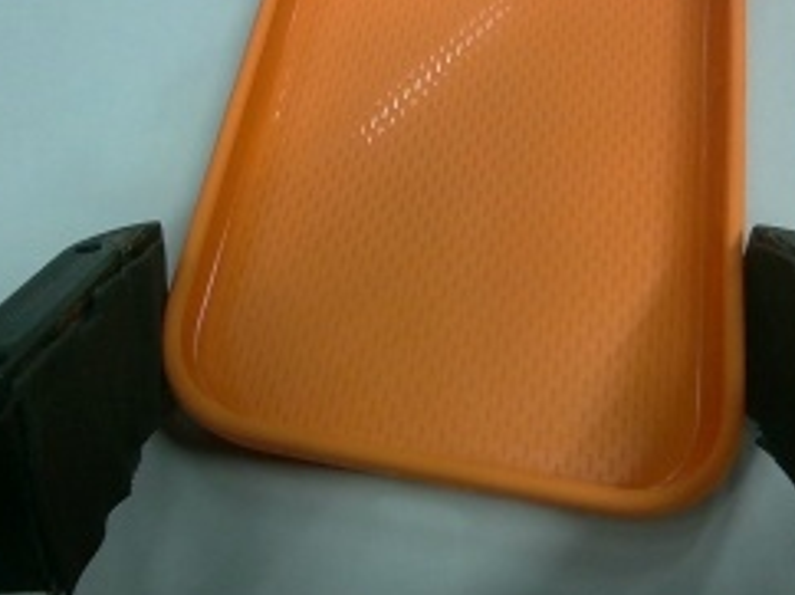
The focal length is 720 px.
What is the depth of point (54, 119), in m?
0.12
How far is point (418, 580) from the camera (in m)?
0.09
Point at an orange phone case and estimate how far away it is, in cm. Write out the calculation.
Position in the image: (454, 313)
Opposite edges: (209, 179), (741, 182)
Size in the image = √((741 − 209)² + (182 − 179)²) = 532 px
Actual size ≈ 7.2 cm
Distance from the camera = focal length × actual size ÷ size in the image = 720 × 7.2 ÷ 532 = 9.7 cm
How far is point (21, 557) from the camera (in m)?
0.06
